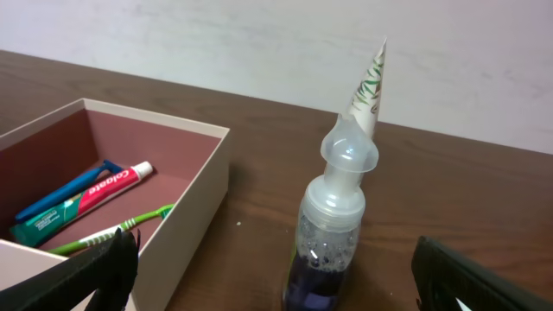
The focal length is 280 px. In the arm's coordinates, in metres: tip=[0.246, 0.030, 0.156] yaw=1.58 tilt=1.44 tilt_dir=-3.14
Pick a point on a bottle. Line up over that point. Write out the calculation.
Bottle: pixel (333, 202)
Going straight down, the gripper lands: below the picture
Error right in the picture ≈ 0.038 m
Error up in the picture ≈ 0.068 m
Picture right, in the arm's axes = (cos(yaw), sin(yaw)) = (cos(1.58), sin(1.58)) = (-0.009, 1.000)
Picture up, in the arm's axes = (-sin(yaw), cos(yaw)) = (-1.000, -0.009)
Move = error right × picture right + error up × picture up = 0.038 × (-0.009, 1.000) + 0.068 × (-1.000, -0.009) = (-0.068, 0.037) m
New position = tip + move = (0.246, 0.030) + (-0.068, 0.037) = (0.178, 0.067) m
Length of the move = √((-0.068)² + 0.037²) = 0.077 m
Lined up before moving (within 0.02 m)? 0.077 ≥ 0.02, so no
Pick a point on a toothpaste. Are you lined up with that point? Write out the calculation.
Toothpaste: pixel (31, 232)
Going straight down, the gripper lands: below the picture
Error right in the picture ≈ -0.224 m
Error up in the picture ≈ 0.121 m
Picture right, in the arm's axes = (cos(yaw), sin(yaw)) = (cos(1.58), sin(1.58)) = (-0.009, 1.000)
Picture up, in the arm's axes = (-sin(yaw), cos(yaw)) = (-1.000, -0.009)
Move = error right × picture right + error up × picture up = -0.224 × (-0.009, 1.000) + 0.121 × (-1.000, -0.009) = (-0.119, -0.225) m
New position = tip + move = (0.246, 0.030) + (-0.119, -0.225) = (0.127, -0.195) m
Length of the move = √((-0.119)² + (-0.225)²) = 0.255 m
Lined up (within 0.02 m)? 0.255 ≥ 0.02, so no
